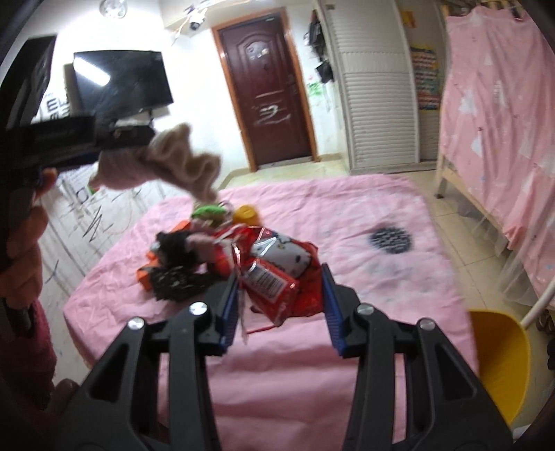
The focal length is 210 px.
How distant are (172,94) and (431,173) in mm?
2691

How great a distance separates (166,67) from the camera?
1.425 meters

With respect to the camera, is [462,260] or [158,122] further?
[158,122]

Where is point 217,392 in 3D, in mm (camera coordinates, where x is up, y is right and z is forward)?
(-132, -49, 116)

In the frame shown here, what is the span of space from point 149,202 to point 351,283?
151.1 centimetres

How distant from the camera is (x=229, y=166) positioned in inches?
108.97

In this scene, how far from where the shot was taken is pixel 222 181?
255.8 centimetres

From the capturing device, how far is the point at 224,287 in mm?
95

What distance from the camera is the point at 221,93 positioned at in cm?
222.7

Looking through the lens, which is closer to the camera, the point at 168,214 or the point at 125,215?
the point at 168,214

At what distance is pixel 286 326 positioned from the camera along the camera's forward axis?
0.551 ft

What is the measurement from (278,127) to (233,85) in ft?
2.604

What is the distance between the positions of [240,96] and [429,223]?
2.665 metres

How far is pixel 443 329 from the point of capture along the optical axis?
11.9 centimetres

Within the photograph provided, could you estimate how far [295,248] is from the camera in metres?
0.111

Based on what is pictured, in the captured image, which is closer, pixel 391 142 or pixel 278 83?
pixel 391 142

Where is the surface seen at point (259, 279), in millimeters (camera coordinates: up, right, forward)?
(-30, -11, 102)

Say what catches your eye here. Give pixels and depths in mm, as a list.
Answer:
- crumpled red foil snack wrapper (278,278): 99 mm
